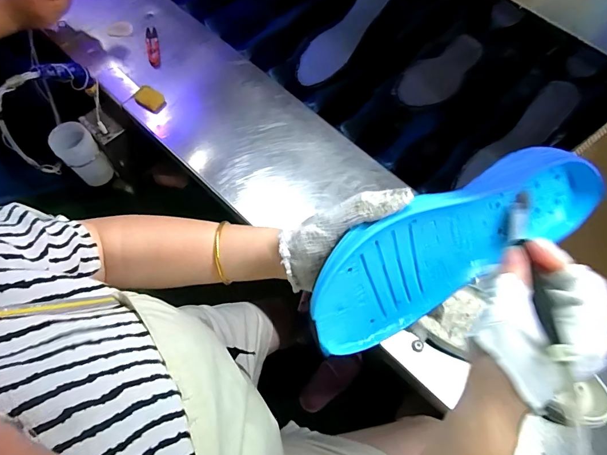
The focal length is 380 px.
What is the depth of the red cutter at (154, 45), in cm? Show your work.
Edges: (150, 26), (156, 69)
Actual span across the line of sight ≈ 8.4 cm
Apparent span = √((156 - 150)² + (69 - 26)²) = 43 px
Distance from the camera = focal length × actual span / apparent span = 380 × 8.4 / 43 = 74.2 cm
